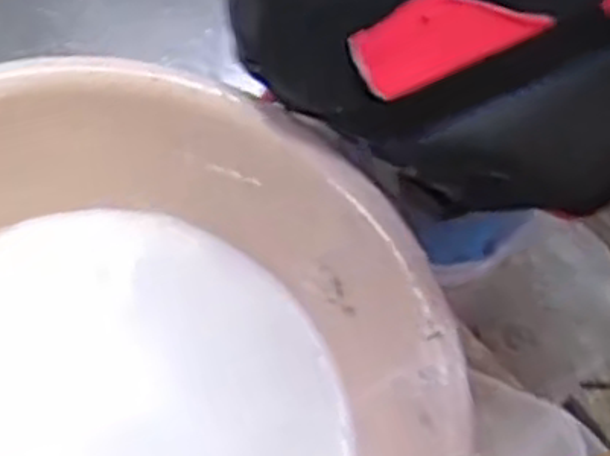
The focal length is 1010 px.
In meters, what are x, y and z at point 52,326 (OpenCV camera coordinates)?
(-0.127, 0.049, 0.501)

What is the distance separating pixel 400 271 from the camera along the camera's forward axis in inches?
16.61

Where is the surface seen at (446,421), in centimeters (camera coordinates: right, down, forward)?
(5.4, 7.4, 38.8)

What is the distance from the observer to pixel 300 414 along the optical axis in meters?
0.487

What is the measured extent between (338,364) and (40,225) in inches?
6.48

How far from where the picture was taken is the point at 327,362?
0.482 meters

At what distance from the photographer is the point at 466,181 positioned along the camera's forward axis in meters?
0.372

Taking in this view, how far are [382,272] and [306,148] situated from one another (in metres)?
0.062

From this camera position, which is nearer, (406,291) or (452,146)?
(452,146)

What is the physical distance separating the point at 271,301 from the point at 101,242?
9.2 cm

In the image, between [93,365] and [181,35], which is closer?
[93,365]

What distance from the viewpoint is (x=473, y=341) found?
0.531 metres

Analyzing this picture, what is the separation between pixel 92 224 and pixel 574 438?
0.874 feet

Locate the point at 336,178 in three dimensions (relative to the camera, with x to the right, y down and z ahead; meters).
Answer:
(0.013, -0.020, 0.425)

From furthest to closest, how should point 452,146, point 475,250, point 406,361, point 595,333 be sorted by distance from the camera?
point 595,333
point 475,250
point 406,361
point 452,146

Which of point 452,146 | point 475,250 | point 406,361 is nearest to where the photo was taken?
point 452,146

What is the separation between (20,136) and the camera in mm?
465

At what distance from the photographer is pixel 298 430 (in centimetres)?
48.6

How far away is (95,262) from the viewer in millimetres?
505

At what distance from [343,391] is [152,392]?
0.319 feet

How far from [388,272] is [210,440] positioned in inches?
5.36

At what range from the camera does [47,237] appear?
50.4 centimetres

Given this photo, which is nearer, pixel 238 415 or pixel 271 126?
pixel 271 126
